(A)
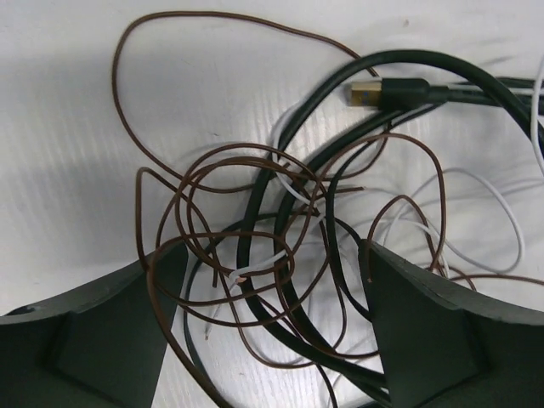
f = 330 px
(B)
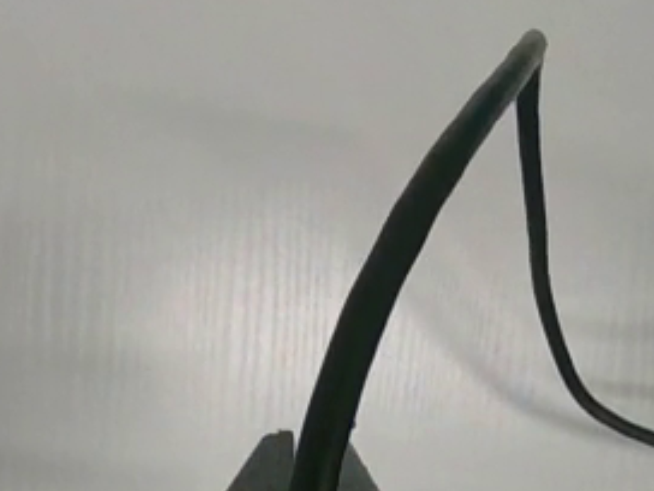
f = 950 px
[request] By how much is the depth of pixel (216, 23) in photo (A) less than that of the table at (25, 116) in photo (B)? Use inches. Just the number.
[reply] 7.4
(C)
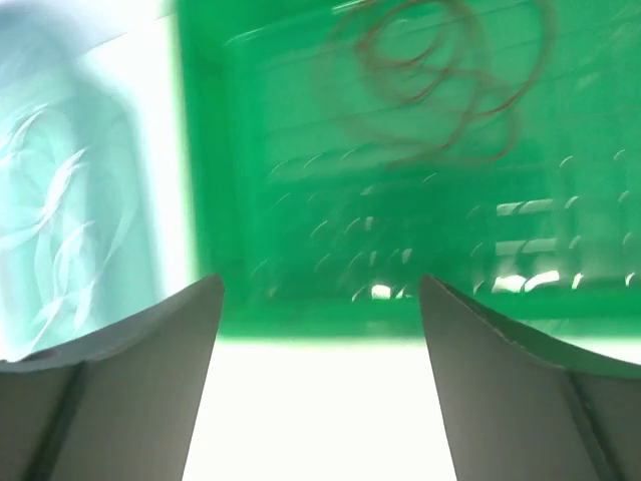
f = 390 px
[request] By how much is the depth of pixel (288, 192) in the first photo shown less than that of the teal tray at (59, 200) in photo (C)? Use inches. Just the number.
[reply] 9.8
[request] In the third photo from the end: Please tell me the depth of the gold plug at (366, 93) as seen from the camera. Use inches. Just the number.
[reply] 5.4
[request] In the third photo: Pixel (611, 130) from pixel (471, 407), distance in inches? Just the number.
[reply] 9.1
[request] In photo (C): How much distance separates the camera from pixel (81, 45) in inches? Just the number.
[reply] 14.6
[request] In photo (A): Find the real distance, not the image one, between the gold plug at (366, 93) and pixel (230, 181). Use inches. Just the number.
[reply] 2.7
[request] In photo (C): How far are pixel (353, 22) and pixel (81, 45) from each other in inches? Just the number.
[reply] 10.4
